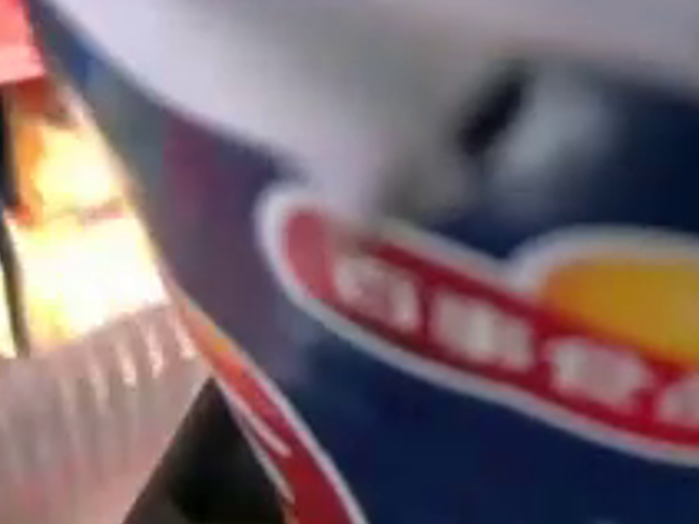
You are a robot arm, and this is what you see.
**Question:** Depth reading at pixel (94, 449)?
**Answer:** 0.406m

**Question:** How much deeper does pixel (54, 505) sit in the image than pixel (207, 492)?
**Answer:** 0.314m

**Question:** Estimate the camera's range to pixel (243, 522).
**Answer:** 0.090m

**Question:** Guess how far pixel (173, 389) is from the lens.
**Answer:** 0.423m

